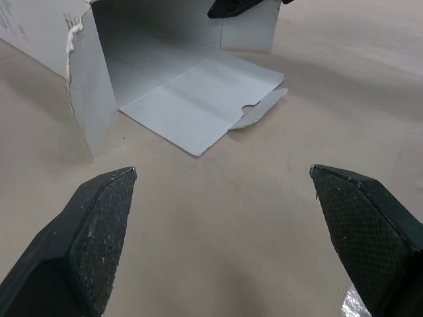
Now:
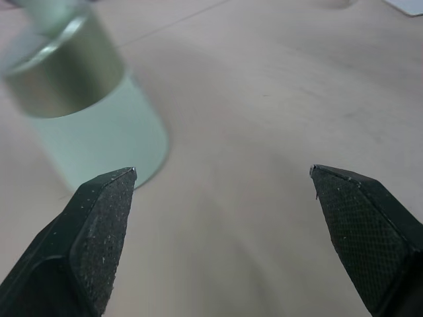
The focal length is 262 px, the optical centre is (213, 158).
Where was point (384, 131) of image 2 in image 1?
[255, 175]
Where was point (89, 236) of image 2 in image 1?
on the gripper
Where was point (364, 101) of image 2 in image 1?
[240, 142]
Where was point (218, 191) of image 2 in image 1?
hidden
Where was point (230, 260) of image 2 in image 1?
out of view
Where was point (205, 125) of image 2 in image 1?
[63, 176]
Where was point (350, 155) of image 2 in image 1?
[217, 205]
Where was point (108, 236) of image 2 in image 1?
on the gripper
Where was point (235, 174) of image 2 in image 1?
hidden
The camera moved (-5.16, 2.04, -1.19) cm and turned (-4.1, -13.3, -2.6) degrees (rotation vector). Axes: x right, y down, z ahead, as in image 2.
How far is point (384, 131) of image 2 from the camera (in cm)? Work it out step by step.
Same point in image 1: (255, 175)
Lens distortion: small
Without the rotation = (255, 175) rotated by (4.1, 13.3, 2.6) degrees = (320, 160)
Shift in x = 320 − 384 = -64 px
Pixels from centre = 320 − 213 = 107 px
Depth = (focal length × move right − pixels from centre × move ahead) / shift = (262 × (-5.16) − 107 × (-1.19)) / (-64) = (-1351.92 − (-127.33)) / (-64) = -1224.59 / (-64) = 19.1 cm
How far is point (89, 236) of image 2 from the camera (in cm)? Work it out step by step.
Same point in image 1: it moves with the camera, so can't triangulate
Depth by eye ≈ 6.3 cm
